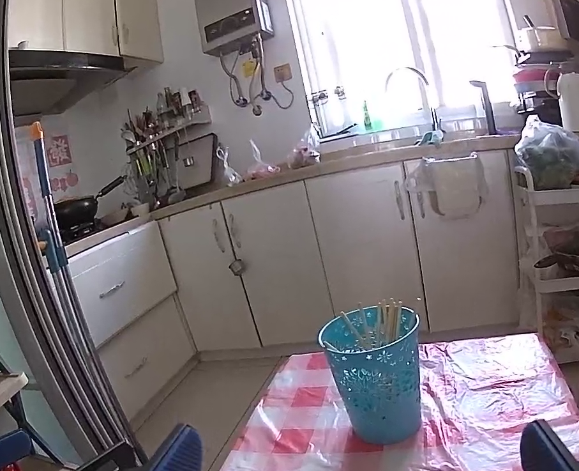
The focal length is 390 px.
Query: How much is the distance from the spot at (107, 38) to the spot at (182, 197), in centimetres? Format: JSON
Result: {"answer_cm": 98.8}
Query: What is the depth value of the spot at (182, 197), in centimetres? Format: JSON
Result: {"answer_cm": 198.4}
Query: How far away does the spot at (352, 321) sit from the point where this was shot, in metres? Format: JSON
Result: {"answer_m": 0.542}
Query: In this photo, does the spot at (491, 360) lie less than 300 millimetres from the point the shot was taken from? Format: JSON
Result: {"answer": false}
